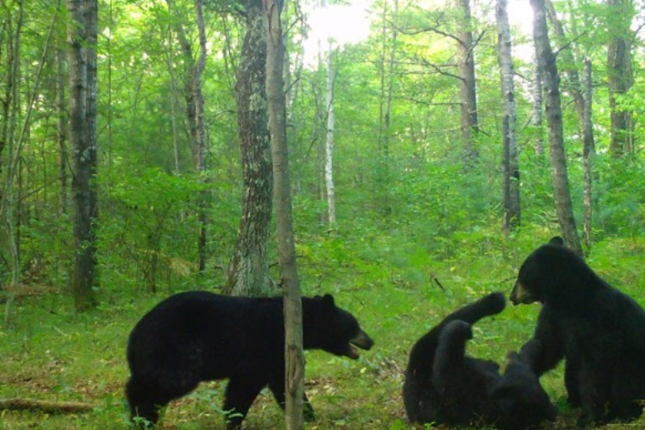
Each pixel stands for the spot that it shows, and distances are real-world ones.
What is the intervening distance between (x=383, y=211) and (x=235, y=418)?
63.8 feet

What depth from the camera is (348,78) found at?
35.3 metres

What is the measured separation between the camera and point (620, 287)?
1080 cm

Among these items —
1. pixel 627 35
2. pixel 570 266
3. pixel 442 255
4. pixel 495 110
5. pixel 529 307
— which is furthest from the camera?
pixel 495 110

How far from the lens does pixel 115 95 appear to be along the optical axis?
87.6ft

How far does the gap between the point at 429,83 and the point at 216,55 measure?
9640 mm

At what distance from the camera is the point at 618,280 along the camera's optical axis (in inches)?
460

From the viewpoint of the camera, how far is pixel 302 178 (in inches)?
1033

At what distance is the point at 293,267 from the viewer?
13.8ft

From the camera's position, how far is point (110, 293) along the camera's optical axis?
46.5 ft

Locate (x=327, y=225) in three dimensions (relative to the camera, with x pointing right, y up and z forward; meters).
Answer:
(0.17, -0.36, 23.23)

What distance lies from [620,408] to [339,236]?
46.4 feet

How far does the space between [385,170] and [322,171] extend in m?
6.18

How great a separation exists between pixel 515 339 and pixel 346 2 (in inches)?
841

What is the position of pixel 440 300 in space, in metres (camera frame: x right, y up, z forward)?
(2.06, -1.50, 11.69)

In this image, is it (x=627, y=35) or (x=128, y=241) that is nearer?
(x=128, y=241)

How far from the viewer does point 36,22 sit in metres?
14.2

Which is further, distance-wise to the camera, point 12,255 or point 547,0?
point 547,0

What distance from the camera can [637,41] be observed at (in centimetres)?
2720

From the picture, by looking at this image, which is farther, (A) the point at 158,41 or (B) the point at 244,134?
(A) the point at 158,41

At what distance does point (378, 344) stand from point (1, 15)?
10775 mm

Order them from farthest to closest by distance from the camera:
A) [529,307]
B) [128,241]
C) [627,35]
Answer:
[627,35]
[128,241]
[529,307]

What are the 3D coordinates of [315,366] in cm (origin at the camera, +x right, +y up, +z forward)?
(-10, -198, 877)
